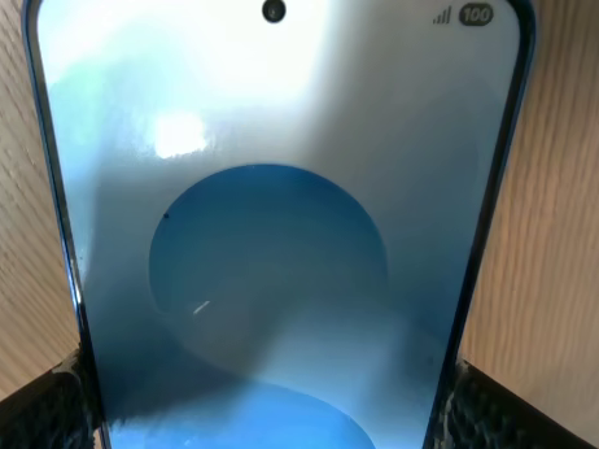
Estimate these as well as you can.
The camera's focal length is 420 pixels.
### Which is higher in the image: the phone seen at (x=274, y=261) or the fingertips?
the phone seen at (x=274, y=261)

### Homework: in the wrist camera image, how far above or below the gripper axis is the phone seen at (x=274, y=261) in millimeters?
34mm up

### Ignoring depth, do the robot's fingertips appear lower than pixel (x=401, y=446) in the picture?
no

